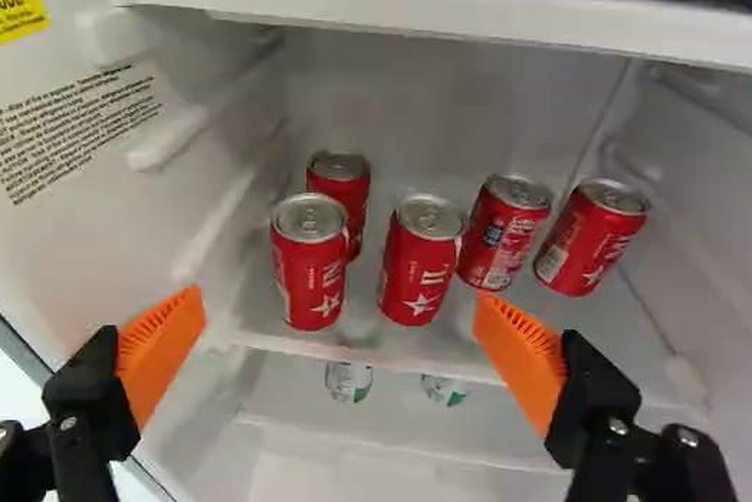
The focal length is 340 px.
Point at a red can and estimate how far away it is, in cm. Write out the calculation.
Pixel: (604, 213)
Edge pixels: (558, 290), (622, 184)
Size in the image = √((622 − 558)² + (290 − 184)²) = 124 px
Physical size ≈ 10.7 cm
Distance from the camera = focal length × physical size ÷ size in the image = 340 × 10.7 ÷ 124 = 29.3 cm
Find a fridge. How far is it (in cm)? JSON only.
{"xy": [457, 23], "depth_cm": 12.9}
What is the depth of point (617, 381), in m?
0.111
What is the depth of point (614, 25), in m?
0.122
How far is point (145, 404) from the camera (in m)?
0.128
